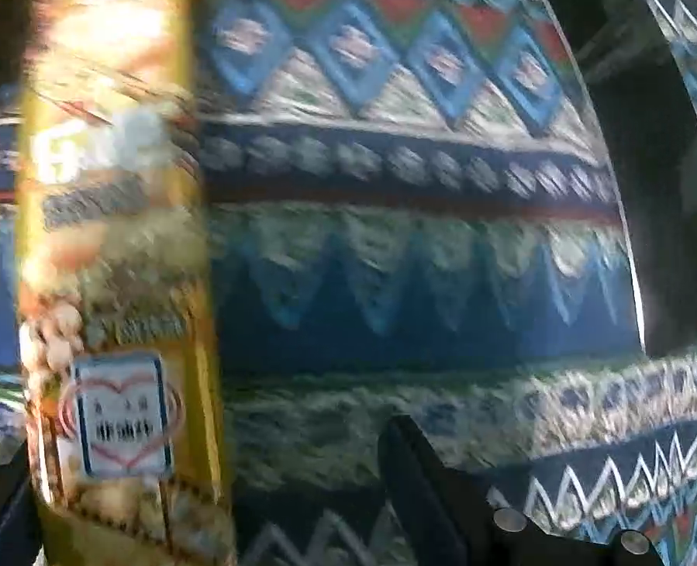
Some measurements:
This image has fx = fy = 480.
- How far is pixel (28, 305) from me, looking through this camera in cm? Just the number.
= 7.6
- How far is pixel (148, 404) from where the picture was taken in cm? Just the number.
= 7.9
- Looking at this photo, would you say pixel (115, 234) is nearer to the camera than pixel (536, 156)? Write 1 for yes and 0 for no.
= 1
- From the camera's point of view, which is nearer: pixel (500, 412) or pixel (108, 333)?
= pixel (108, 333)
